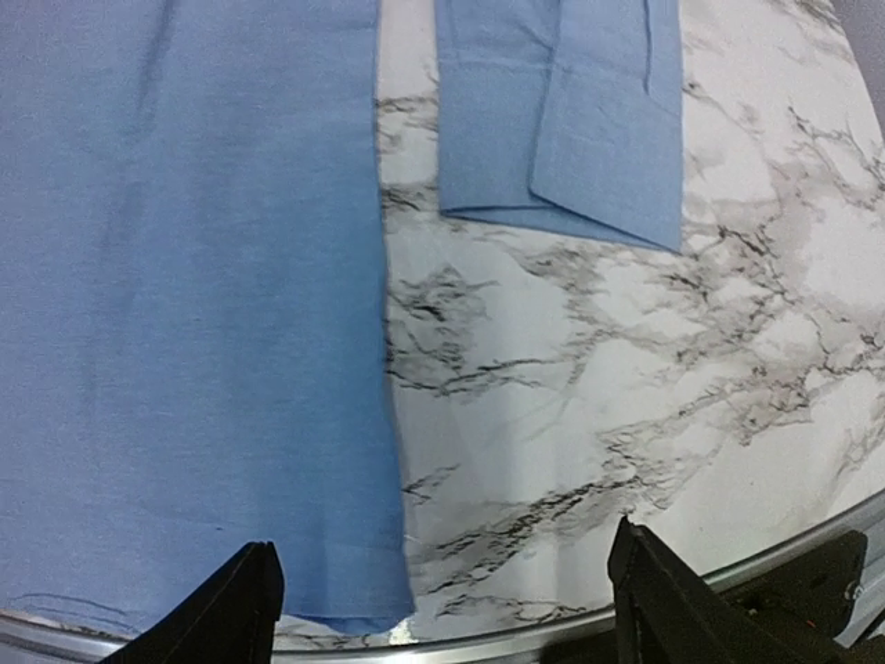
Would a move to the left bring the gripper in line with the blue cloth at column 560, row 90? No.
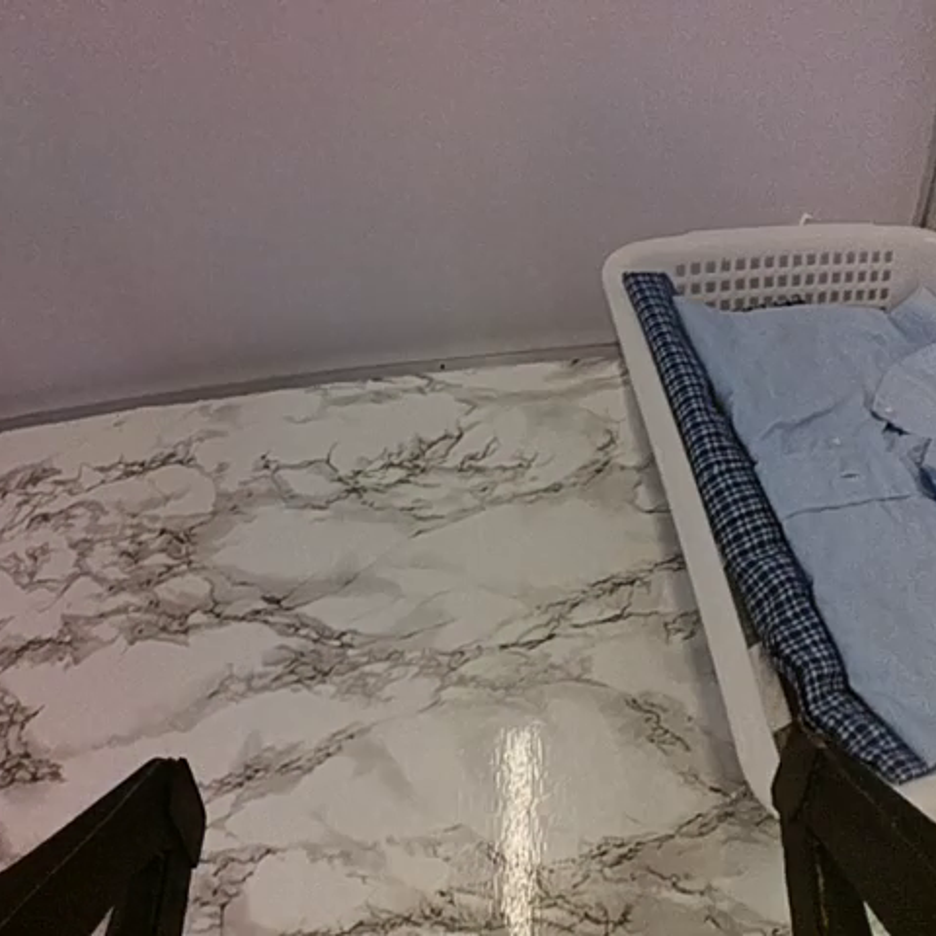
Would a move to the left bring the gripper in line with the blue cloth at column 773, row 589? No.
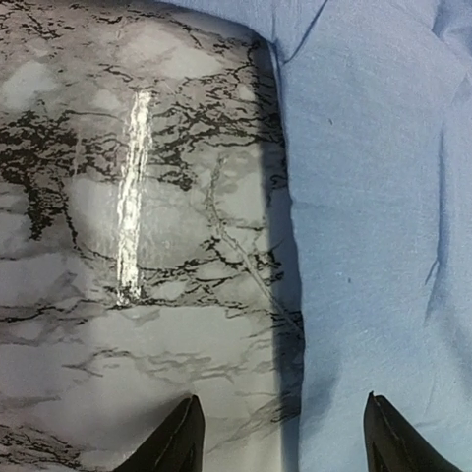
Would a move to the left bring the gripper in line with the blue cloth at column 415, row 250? No.
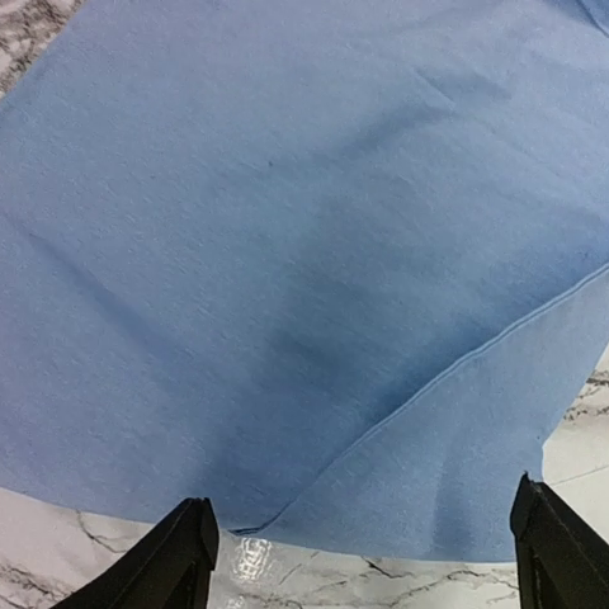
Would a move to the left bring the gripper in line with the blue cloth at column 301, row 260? Yes.
